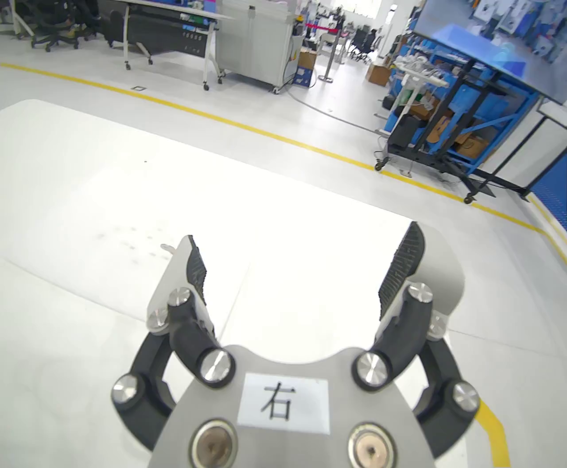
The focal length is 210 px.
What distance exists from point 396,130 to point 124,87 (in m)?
3.045

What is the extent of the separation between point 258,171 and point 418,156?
7.681 ft

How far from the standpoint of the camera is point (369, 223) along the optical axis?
41.3 centimetres

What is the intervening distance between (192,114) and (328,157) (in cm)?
146.8

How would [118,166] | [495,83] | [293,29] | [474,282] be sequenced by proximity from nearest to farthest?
[118,166] → [474,282] → [495,83] → [293,29]

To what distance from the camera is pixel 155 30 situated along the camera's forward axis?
2339mm

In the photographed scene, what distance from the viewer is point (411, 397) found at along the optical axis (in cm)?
24.1

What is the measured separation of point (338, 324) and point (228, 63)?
3.673 m

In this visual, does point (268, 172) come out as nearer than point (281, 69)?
Yes

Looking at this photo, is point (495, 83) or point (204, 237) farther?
point (495, 83)

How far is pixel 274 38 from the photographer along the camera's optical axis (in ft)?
8.445

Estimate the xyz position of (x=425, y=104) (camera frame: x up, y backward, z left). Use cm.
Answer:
(152.6, -250.8, -170.6)

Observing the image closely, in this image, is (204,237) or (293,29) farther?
(293,29)

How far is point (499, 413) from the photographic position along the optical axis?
87.2 centimetres

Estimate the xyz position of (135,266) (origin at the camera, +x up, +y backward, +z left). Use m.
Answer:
(-0.050, -0.267, 0.199)

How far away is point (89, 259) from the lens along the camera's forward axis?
258 mm

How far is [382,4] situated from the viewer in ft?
15.372

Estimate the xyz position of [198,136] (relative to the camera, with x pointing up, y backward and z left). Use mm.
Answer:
(837, -1879, 807)

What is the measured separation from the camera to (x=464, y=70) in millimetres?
1594

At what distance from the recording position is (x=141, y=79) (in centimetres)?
242.2

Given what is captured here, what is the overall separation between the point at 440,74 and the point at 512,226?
1.866m

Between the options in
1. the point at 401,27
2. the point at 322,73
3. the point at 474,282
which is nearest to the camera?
the point at 474,282

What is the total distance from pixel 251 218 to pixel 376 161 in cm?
218.7
